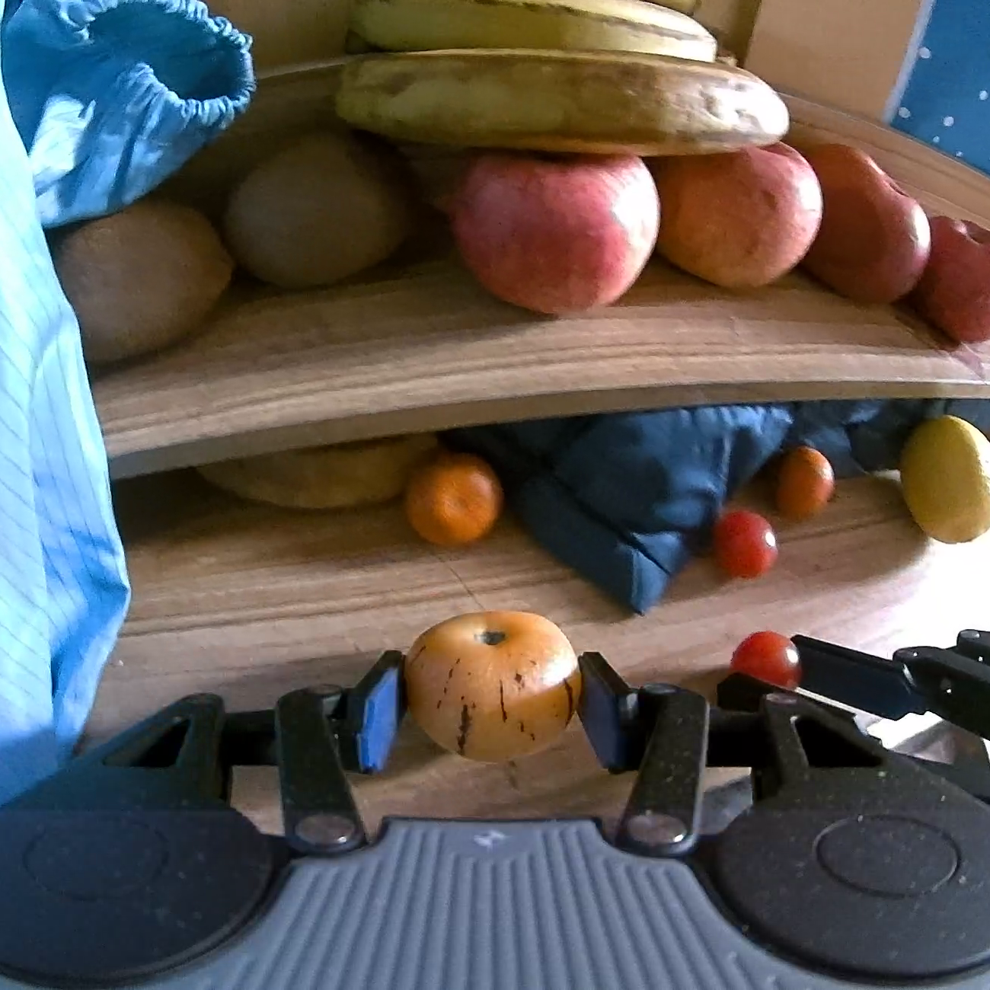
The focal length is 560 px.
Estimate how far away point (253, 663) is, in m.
0.175
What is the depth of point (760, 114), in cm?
11.2
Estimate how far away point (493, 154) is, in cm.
12.7
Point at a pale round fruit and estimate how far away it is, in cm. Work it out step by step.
Position in the image: (492, 682)
Edge pixels: (406, 696), (580, 675)
Span in pixels = sqrt((580 - 406)^2 + (696 - 675)^2) = 175 px
Actual span: about 4.3 cm
Depth = focal length * actual span / span in pixels = 560 * 4.3 / 175 = 13.8 cm
